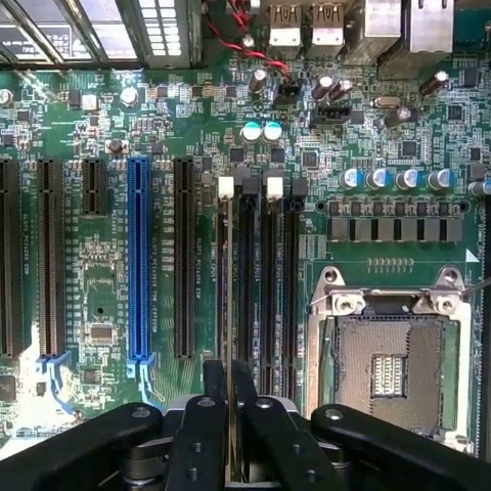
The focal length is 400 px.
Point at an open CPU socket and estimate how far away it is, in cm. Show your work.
Pixel: (388, 357)
Edge pixels: (309, 358), (470, 358)
Span in the image = 470 − 309 = 161 px
Real span ≈ 7.6 cm
Distance = focal length × real span / span in the image = 400 × 7.6 / 161 = 18.9 cm
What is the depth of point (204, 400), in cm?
11.2
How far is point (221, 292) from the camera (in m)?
0.19
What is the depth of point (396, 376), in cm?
18.7
